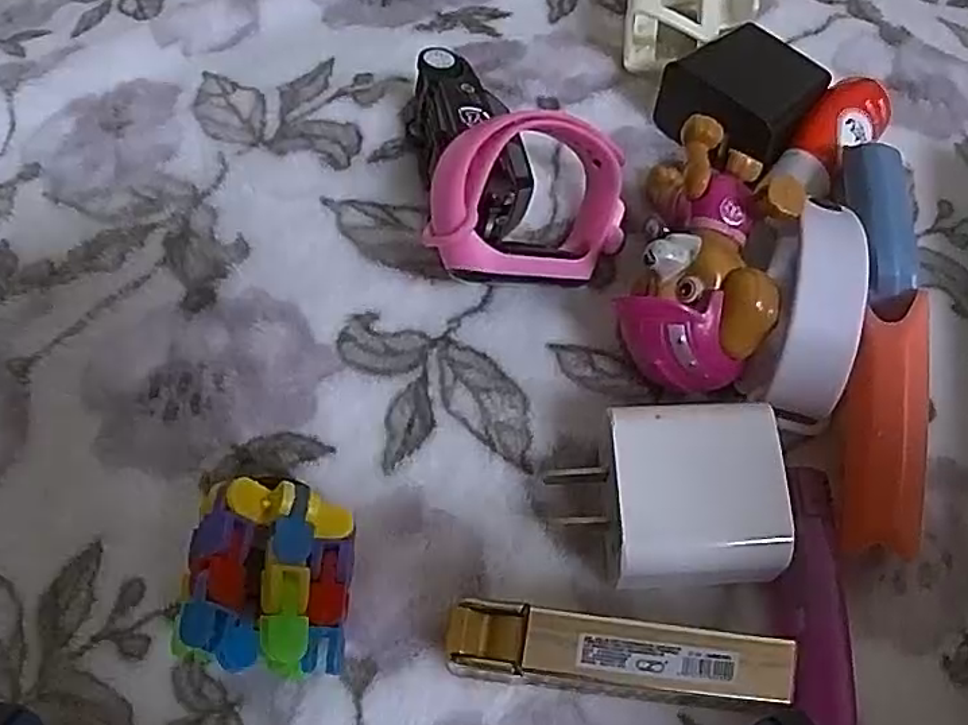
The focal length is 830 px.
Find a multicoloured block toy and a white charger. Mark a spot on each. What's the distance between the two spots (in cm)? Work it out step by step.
Multicoloured block toy: pixel (264, 590), depth ≈ 17.5 cm
White charger: pixel (699, 506), depth ≈ 17.7 cm
Offset across the image ≈ 9.8 cm
Depth offset = 17.7 - 17.5 = 0.2 cm
Total distance = √(offset across the image² + depth offset²) = √(9.8² + 0.2²) = 9.8 cm
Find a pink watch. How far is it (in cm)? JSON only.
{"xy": [467, 165], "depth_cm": 19.7}
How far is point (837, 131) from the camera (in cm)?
22.1
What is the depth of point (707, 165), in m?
0.199
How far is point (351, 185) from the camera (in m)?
0.256
